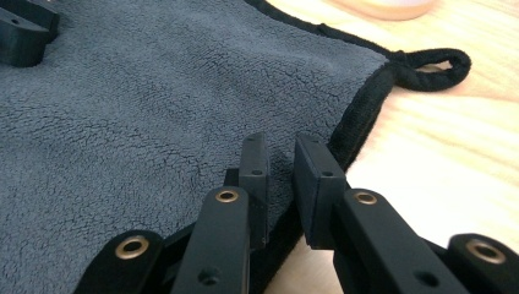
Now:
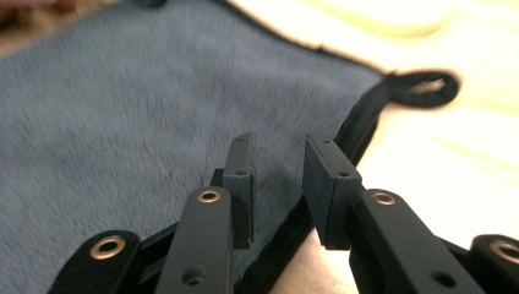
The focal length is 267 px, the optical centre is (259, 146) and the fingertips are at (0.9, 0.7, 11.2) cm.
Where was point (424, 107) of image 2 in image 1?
[430, 90]
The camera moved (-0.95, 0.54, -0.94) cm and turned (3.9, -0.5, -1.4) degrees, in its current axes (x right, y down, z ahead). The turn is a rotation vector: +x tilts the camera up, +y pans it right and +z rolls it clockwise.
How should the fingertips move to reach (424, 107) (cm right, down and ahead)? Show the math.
In image 1: (430, 90)
Lens distortion: small
With the camera's turn undone = (430, 90) rotated by (-3.9, 0.5, 1.4) degrees = (432, 113)
Shift in x = 432 - 424 = 8 px, too small to triangulate
Estimated depth ≈ 14.9 cm
Right of the camera = (x - centre x) * depth / focal length = (424 - 259) * 14.9 / 267 = 9.2 cm
Down from the camera = (y - centre y) * depth / focal length = (107 - 146) * 14.9 / 267 = -2.2 cm
From the fingertips = (right, down, depth) - fingertips = (9.2, -2.2, 14.9) - (0.9, 0.7, 11.2) = (8.3, -2.9, 3.7) cm
Between the fingers? no
